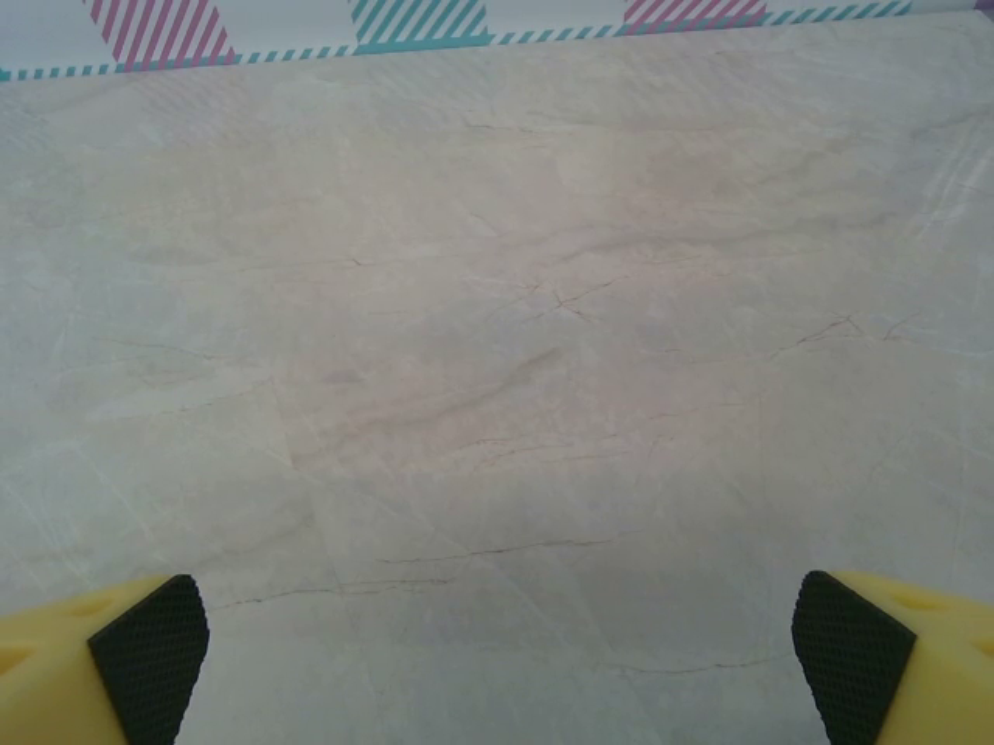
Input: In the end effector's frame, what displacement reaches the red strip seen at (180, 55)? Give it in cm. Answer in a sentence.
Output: From the current fingertip position, the red strip seen at (180, 55) is reached by moving 20 centimetres to the left, 9 centimetres up and 38 centimetres forward.
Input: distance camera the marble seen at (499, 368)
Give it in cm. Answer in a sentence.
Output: The camera sees the marble seen at (499, 368) at a depth of 21 centimetres.
